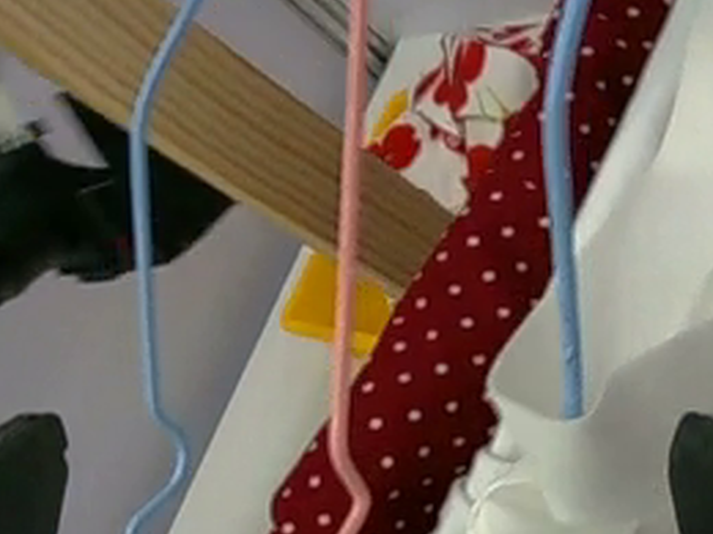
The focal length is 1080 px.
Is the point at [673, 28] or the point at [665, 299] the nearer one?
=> The point at [665, 299] is closest.
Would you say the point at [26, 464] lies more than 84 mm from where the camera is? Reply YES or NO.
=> YES
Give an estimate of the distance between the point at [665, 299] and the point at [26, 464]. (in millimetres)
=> It's about 148 mm.
